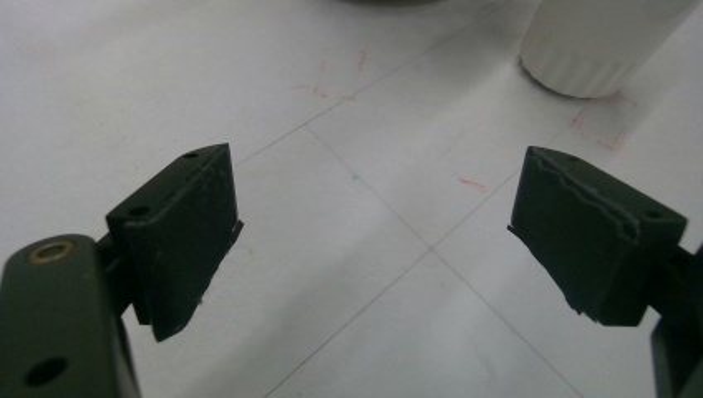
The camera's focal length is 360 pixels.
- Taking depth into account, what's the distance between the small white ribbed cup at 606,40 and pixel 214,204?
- 7.6 in
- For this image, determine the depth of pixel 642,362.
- 5.4 in
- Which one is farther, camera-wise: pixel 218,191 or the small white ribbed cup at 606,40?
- the small white ribbed cup at 606,40
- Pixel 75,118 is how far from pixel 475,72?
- 8.9 in
